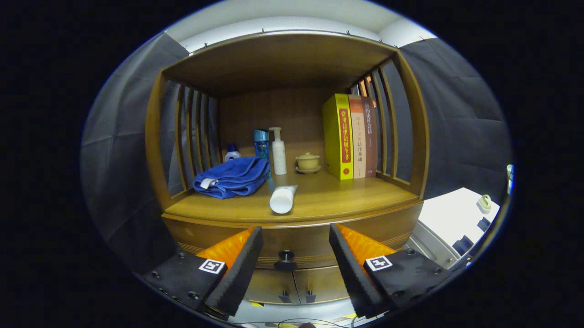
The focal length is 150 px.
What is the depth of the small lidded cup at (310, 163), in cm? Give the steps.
Real size: about 8.3 cm
Edges: (294, 163), (320, 163)
Size in the image = 320 - 294 = 26 px
Depth = focal length * real size / size in the image = 150 * 8.3 / 26 = 47.9 cm
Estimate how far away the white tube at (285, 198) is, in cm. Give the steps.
Real size: about 3.5 cm
Edges: (271, 195), (293, 201)
Size in the image = sqrt((293 - 271)^2 + (201 - 195)^2) = 23 px
Depth = focal length * real size / size in the image = 150 * 3.5 / 23 = 22.8 cm
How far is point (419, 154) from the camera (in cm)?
20.2
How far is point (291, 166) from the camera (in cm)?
54.5
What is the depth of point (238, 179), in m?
0.318
